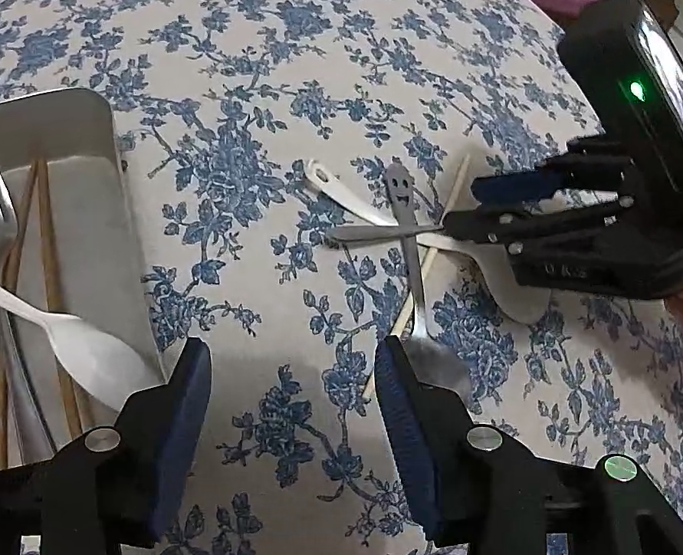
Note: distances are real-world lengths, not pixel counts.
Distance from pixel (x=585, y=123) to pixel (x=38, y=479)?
48.4 cm
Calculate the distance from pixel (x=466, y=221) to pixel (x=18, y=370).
25.0 cm
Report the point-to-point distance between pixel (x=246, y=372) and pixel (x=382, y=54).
29.1 cm
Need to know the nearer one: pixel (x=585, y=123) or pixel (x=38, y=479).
pixel (x=38, y=479)
